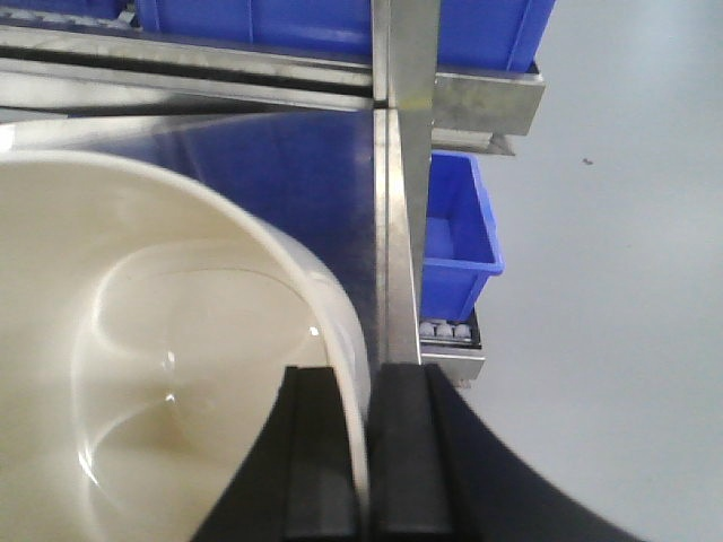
Query: what's the gap in depth from the point at column 494, row 69 to the point at column 567, row 356
Use a full sentence.
Result: In this image, the point at column 567, row 356 is behind the point at column 494, row 69 by roughly 65.4 cm.
Query: Say how far the point at column 441, row 303 is from the point at column 567, row 356. Use a full sentence.
Result: The direct distance between the point at column 441, row 303 and the point at column 567, row 356 works out to 46.0 cm.
Query: Can you tell how far the point at column 484, row 119 is from the camera? Use a full sentence.
Result: From the lens, the point at column 484, row 119 is about 63.8 cm away.
